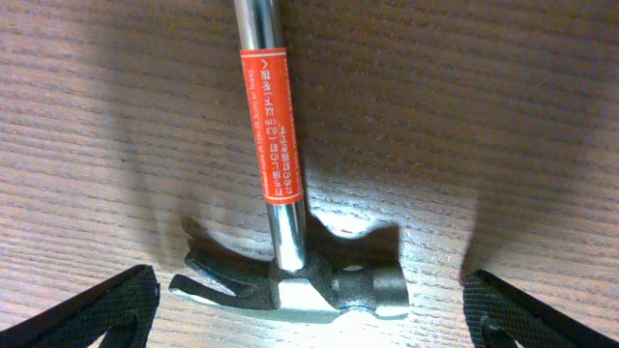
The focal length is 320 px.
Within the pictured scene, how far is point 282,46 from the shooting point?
0.067 meters

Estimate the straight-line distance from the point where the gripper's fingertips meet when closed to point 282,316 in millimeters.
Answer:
12

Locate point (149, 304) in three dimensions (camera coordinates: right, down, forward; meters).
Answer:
(-0.048, 0.038, 0.092)

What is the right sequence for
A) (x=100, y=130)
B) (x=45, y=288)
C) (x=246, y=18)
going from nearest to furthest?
(x=246, y=18) → (x=100, y=130) → (x=45, y=288)

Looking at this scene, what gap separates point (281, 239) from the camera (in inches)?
3.19

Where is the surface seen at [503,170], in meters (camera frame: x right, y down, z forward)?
(0.052, -0.001, 0.085)

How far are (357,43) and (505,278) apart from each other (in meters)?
0.086

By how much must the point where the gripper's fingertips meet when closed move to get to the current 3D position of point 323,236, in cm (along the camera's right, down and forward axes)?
(0.4, -1.5, 0.1)

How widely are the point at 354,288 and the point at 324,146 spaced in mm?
41

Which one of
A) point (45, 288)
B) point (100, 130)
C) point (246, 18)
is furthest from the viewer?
point (45, 288)

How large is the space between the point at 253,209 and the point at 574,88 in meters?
0.089

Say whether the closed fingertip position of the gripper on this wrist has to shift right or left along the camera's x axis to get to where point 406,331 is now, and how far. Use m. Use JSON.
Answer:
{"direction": "right", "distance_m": 0.034}

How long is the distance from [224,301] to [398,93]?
75mm

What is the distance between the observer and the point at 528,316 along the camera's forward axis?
67 millimetres

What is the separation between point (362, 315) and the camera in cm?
10.8

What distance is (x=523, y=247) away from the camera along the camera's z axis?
94 mm

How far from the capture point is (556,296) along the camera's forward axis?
0.100 meters

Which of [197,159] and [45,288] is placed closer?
[197,159]

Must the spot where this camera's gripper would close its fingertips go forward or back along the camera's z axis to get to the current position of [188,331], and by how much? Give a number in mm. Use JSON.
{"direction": "forward", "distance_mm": 21}

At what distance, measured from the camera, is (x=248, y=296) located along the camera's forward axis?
0.095 metres

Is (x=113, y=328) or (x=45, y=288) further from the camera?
(x=45, y=288)

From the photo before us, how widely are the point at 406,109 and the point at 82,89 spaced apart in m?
0.086

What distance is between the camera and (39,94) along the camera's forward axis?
0.085m

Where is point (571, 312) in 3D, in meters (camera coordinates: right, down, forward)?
(0.085, 0.046, 0.102)

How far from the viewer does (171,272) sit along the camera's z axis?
0.105 m

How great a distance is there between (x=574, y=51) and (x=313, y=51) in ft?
0.199

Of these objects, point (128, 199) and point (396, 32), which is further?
point (128, 199)
